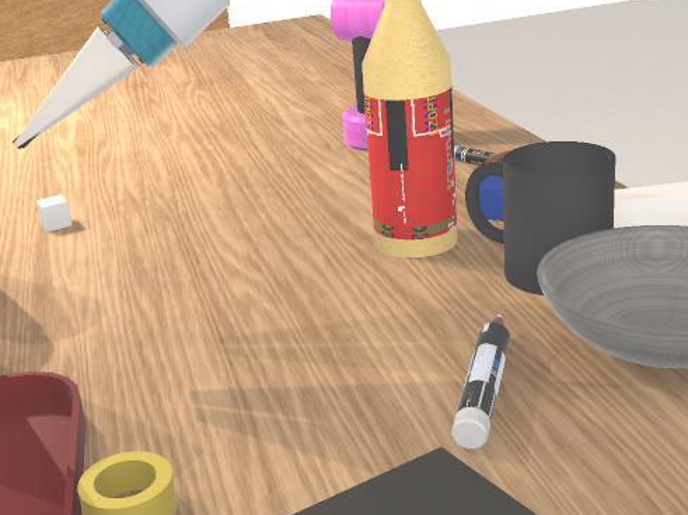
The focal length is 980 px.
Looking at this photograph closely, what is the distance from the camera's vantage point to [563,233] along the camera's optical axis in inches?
26.04

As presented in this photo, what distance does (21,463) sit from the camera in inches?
21.07

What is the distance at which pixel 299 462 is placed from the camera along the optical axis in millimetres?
524

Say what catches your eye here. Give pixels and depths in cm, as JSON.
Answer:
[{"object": "marker", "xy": [481, 385], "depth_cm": 54.7}]

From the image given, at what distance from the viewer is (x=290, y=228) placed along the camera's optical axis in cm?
83.6

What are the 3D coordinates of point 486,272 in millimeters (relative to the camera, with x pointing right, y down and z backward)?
(103, 11, -725)

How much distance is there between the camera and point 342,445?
536 millimetres

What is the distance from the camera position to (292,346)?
64.4 cm

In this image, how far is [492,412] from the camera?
53.7 centimetres

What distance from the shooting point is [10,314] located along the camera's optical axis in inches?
28.47

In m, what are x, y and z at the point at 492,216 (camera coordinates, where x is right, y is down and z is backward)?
(0.121, -0.034, -0.814)
